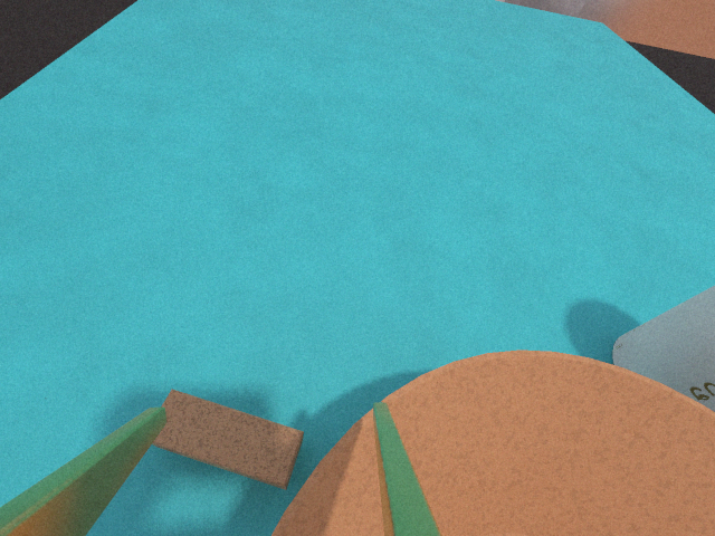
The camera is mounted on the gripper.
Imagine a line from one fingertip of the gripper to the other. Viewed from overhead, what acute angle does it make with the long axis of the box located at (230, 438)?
16°
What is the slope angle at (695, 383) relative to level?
90°
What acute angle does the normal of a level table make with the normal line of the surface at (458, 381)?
49°
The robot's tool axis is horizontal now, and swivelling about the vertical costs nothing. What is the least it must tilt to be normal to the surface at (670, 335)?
0°
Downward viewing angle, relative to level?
52°
